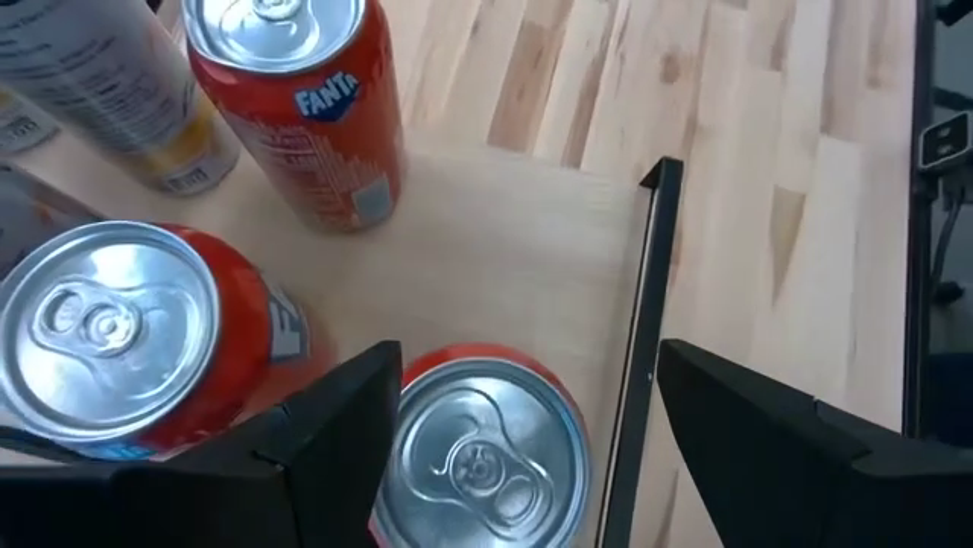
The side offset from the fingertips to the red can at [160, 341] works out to 9.1 cm left.
